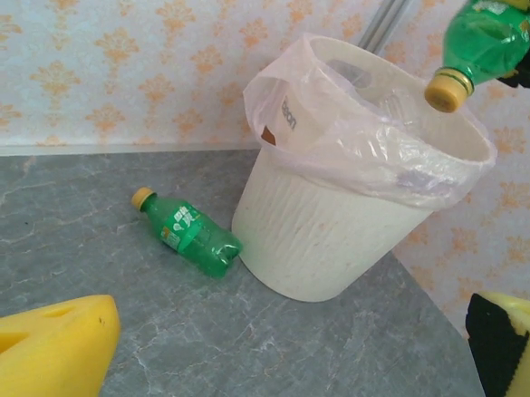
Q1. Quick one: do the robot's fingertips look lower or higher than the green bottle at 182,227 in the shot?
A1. Lower.

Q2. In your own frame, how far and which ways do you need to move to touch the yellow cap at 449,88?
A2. Right by 116mm, up by 20mm and forward by 196mm.

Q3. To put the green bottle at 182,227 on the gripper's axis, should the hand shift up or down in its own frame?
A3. Down.

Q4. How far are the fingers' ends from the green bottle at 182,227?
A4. 384mm.

